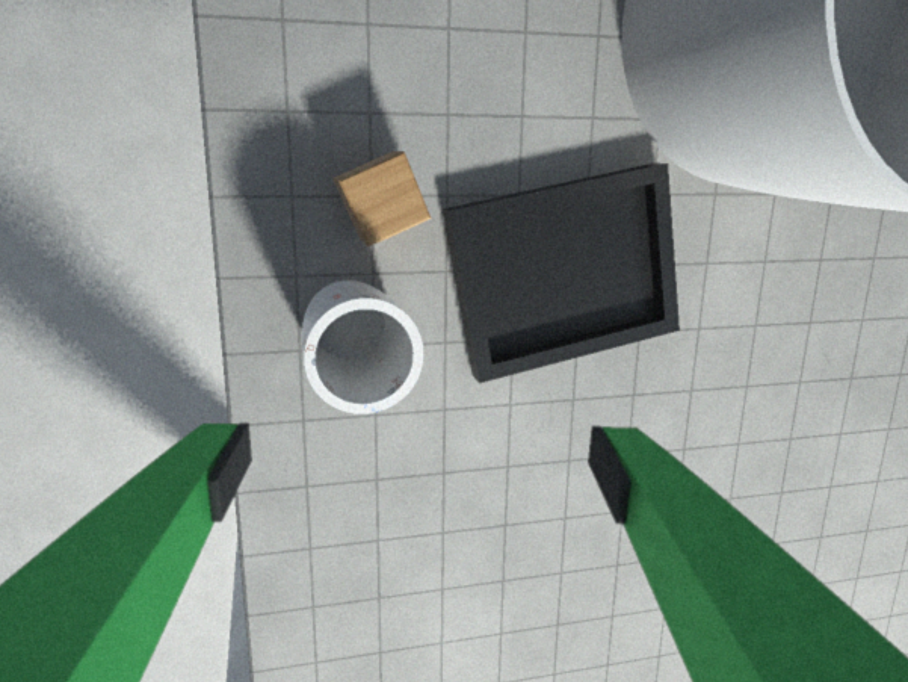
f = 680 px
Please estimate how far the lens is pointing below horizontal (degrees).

about 69°

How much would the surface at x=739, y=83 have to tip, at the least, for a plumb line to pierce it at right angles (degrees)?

about 89°

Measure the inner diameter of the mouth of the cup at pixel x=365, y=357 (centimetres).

about 3.8 cm

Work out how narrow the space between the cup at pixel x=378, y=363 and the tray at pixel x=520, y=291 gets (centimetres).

about 3.2 cm

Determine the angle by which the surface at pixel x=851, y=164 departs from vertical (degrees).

about 0°

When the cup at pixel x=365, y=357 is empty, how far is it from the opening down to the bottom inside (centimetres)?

about 5.4 cm

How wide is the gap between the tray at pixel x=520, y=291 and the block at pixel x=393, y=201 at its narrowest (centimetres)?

about 1.2 cm

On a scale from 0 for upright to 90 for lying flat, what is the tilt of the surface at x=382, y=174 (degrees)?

about 90°

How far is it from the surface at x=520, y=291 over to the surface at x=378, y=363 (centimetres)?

about 7.8 cm

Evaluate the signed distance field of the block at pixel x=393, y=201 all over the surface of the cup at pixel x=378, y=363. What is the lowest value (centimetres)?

about 1.6 cm

